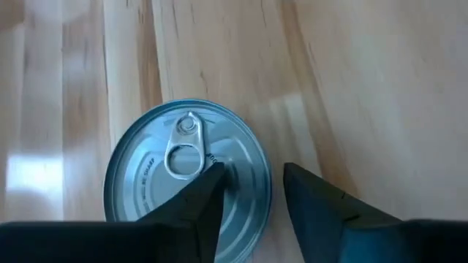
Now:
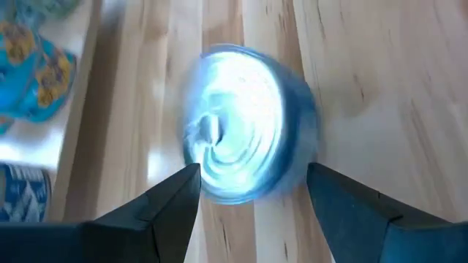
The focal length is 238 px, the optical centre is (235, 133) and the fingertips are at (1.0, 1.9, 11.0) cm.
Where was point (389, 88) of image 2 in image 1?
[227, 84]
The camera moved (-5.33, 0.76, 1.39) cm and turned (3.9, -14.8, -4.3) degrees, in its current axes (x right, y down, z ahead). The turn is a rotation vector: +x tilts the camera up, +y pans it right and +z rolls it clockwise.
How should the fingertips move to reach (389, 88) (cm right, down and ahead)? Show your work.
Match in image 1: (227, 84)
Lens distortion: small
Corrected for the turn = (227, 84) rotated by (-3.9, 14.8, 4.3) degrees = (292, 102)
Shift in x = 292 - 389 = -97 px
Pixels from centre = 292 - 235 = 57 px
Depth = (focal length * move right - pixels from centre * move ahead) / shift = (238 * (-5.33) - 57 * 1.39) / (-97) = (-1268.54 - 79.23) / (-97) = -1347.77 / (-97) = 13.9 cm
Right of the camera = (x - centre x) * depth / focal length = (389 - 235) * 13.9 / 238 = 9.0 cm
Down from the camera = (y - centre y) * depth / focal length = (88 - 133) * 13.9 / 238 = -2.6 cm
From the fingertips = (right, down, depth) - fingertips = (9.0, -2.6, 13.9) - (1.0, 1.9, 11.0) = (8.0, -4.5, 2.9) cm
Between the fingers? no
